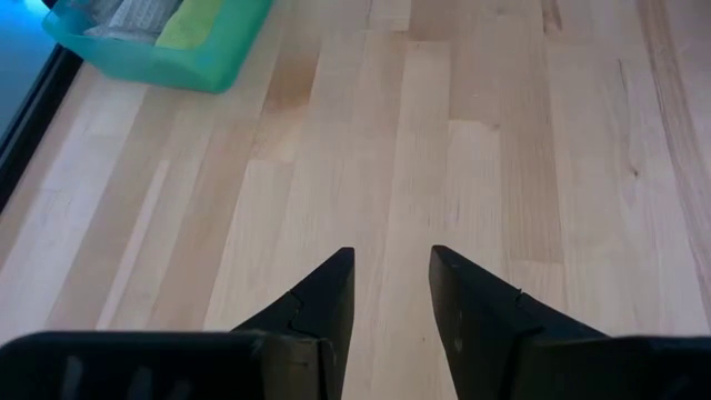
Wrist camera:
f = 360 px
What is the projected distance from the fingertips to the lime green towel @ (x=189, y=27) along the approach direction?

0.316 metres

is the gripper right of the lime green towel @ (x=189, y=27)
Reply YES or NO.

YES

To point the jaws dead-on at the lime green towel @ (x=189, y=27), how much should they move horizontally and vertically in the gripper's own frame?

left by 0.188 metres / up by 0.102 metres

